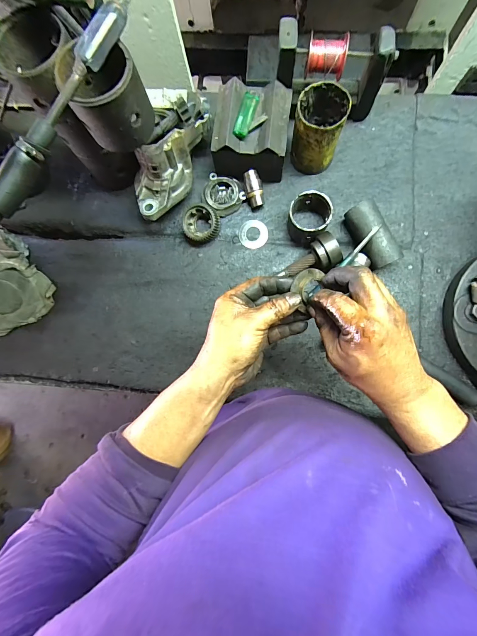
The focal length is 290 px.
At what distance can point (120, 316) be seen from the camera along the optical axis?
1.782 ft

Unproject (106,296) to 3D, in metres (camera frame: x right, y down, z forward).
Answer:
(-0.248, -0.041, 0.551)

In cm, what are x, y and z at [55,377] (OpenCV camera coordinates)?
(-33.6, 10.8, 53.5)

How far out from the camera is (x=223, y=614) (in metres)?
0.139

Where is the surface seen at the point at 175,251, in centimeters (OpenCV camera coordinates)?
(-11.6, -12.3, 53.8)

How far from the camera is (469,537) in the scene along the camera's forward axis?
248 mm

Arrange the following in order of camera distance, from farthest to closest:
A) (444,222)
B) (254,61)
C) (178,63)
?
(254,61) > (178,63) > (444,222)

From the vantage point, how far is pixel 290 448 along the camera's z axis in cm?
25.4

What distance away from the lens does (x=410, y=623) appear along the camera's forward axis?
0.530 feet

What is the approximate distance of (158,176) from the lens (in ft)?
1.588

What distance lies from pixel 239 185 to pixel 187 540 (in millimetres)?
510

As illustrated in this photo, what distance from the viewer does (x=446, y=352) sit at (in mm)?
475

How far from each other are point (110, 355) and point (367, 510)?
465mm

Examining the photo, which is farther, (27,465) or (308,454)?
(27,465)

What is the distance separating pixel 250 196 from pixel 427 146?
336mm

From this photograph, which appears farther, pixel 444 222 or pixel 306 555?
pixel 444 222

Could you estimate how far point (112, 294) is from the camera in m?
0.549

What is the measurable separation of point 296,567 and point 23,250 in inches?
25.46

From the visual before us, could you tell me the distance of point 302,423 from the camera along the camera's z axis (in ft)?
0.928

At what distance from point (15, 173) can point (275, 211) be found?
37.7 centimetres

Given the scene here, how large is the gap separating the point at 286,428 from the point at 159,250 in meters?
0.401

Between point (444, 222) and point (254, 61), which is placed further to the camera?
point (254, 61)

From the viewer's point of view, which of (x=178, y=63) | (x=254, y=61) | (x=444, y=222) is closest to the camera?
(x=444, y=222)
